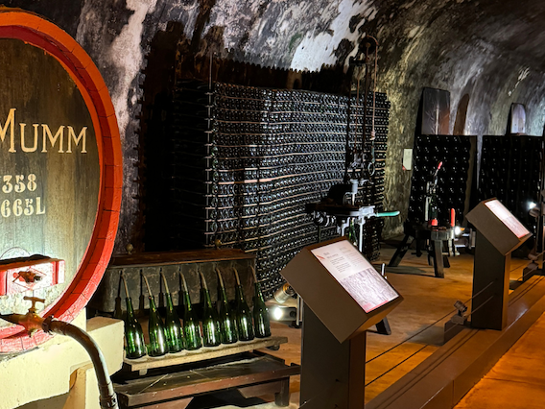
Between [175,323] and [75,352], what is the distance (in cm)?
103

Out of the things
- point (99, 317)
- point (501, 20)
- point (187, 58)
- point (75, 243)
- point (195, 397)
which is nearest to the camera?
point (75, 243)

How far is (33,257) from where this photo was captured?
2.35m

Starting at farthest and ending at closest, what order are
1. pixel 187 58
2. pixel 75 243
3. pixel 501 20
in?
pixel 501 20, pixel 187 58, pixel 75 243

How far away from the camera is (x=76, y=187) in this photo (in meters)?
2.53

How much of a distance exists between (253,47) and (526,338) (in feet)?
9.44

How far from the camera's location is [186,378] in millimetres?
3575

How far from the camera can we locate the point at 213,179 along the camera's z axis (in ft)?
16.8

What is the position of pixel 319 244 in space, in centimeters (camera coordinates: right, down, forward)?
(15, 13, 266)

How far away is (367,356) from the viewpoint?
15.7 feet

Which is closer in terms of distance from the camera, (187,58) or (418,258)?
(187,58)

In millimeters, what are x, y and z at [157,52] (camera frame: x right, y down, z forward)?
(-733, -974, 5119)

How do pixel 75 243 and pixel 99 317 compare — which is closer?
pixel 75 243

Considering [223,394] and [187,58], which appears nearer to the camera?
[223,394]

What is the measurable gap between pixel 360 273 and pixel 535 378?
6.51 ft

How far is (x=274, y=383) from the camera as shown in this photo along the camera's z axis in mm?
3806

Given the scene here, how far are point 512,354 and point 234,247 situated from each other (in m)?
1.87

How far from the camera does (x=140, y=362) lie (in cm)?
350

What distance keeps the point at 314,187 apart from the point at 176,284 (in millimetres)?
3045

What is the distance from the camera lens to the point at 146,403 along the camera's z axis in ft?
11.0

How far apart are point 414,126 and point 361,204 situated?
4517 millimetres

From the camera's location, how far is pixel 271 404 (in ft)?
12.7

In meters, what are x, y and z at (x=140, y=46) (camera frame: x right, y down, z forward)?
(-0.81, -0.98, 4.93)
